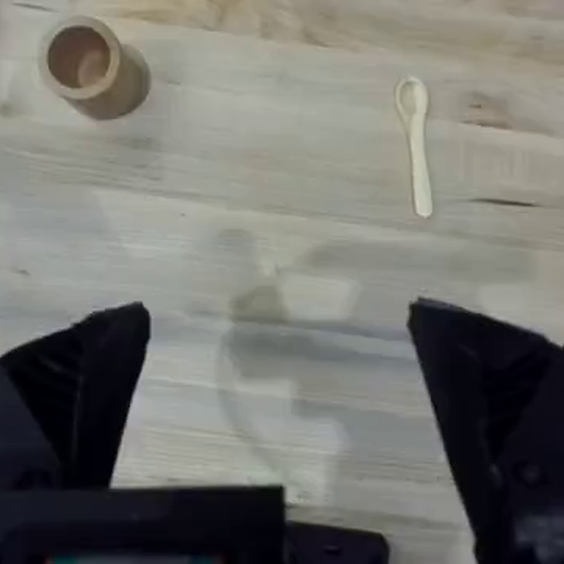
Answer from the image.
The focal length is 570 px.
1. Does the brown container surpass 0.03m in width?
Yes.
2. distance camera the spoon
Maybe 0.459m.
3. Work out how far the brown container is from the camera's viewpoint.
0.438m from the camera.
